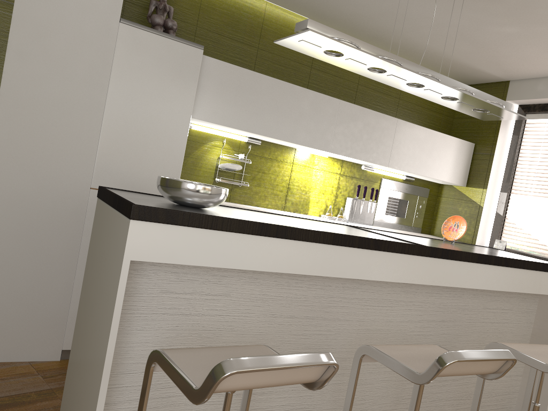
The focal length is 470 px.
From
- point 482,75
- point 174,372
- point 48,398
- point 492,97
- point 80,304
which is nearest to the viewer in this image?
point 174,372

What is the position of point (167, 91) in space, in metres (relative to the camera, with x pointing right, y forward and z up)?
(-0.67, 2.98, 0.72)

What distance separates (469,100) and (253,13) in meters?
1.83

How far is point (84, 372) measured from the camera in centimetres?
191

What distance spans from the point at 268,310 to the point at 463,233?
161cm

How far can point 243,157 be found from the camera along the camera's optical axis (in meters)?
3.74

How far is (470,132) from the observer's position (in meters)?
4.75

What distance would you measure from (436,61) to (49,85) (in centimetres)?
326

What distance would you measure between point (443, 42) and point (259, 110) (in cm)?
162

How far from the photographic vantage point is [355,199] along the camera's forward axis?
13.9ft

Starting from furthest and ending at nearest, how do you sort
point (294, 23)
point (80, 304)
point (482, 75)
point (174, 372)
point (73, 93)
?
point (482, 75) → point (294, 23) → point (73, 93) → point (80, 304) → point (174, 372)

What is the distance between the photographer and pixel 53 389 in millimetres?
2529

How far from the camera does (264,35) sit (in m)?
3.77

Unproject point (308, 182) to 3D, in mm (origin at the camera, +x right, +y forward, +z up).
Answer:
(303, 4160, 204)

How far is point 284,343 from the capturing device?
228 centimetres

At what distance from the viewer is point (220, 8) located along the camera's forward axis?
3.56m

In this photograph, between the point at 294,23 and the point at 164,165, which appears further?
the point at 294,23

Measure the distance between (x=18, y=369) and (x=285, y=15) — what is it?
3.12 metres

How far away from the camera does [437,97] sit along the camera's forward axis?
283 centimetres

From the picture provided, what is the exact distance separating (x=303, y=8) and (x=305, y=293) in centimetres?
237

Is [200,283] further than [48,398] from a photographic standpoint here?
No

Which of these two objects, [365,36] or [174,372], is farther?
[365,36]

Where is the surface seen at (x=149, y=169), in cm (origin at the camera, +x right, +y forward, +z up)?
(-79, 299, 22)
